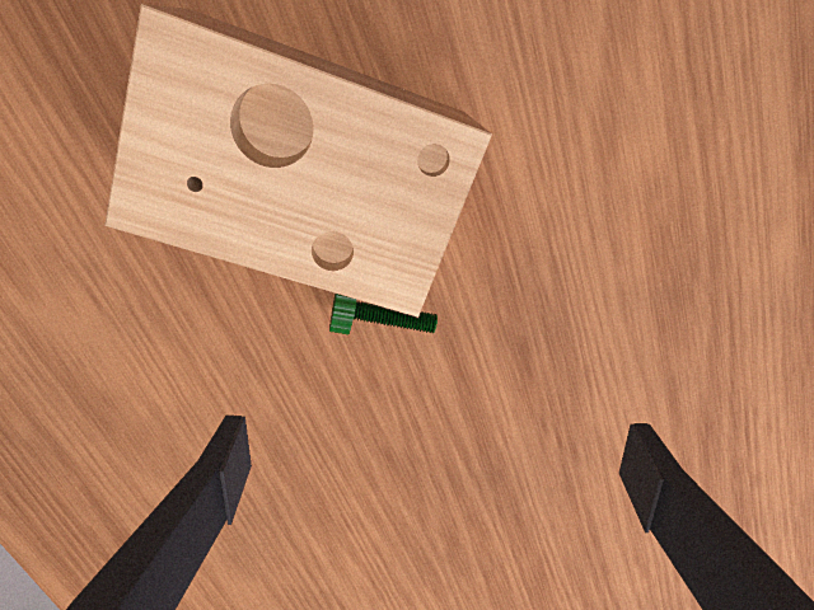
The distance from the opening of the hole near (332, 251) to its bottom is 0.7 centimetres.
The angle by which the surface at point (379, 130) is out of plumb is 90 deg.
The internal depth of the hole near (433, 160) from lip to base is 0.5 centimetres.
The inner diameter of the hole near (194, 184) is 0.4 centimetres.
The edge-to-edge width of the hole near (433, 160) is 0.9 centimetres.
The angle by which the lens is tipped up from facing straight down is 25 deg.
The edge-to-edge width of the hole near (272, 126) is 2.2 centimetres.
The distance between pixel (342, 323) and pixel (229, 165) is 7.4 centimetres.
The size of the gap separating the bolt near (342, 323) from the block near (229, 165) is 1.1 centimetres.
